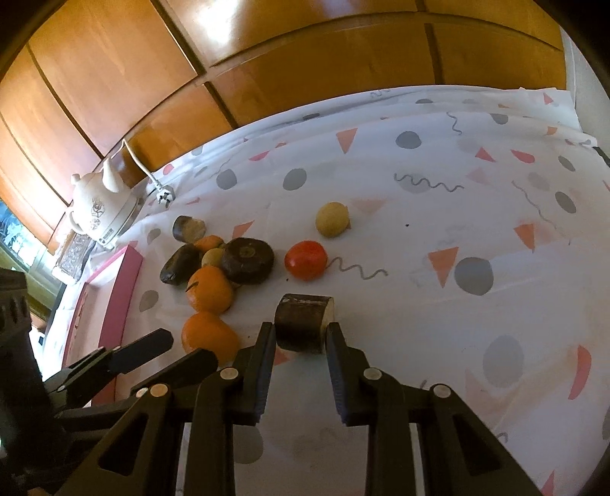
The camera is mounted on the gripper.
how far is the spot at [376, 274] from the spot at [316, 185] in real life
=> 122 mm
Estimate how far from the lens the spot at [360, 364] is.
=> 85 mm
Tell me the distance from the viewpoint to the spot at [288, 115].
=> 340 mm
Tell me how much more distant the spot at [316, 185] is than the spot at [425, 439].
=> 178 mm
